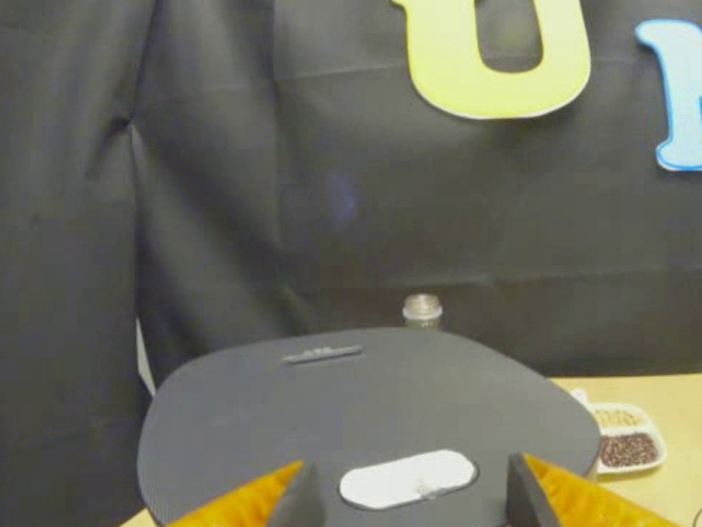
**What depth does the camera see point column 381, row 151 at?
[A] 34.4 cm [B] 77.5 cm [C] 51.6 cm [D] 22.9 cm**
B

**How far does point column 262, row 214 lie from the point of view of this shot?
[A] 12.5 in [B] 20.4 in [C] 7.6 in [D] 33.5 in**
D

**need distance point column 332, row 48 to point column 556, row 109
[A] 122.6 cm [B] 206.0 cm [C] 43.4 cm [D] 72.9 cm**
C

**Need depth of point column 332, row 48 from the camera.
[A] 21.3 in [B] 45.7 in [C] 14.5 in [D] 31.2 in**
D

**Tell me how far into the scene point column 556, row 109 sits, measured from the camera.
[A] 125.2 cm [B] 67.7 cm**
B

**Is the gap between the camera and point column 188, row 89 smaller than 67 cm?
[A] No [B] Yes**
A

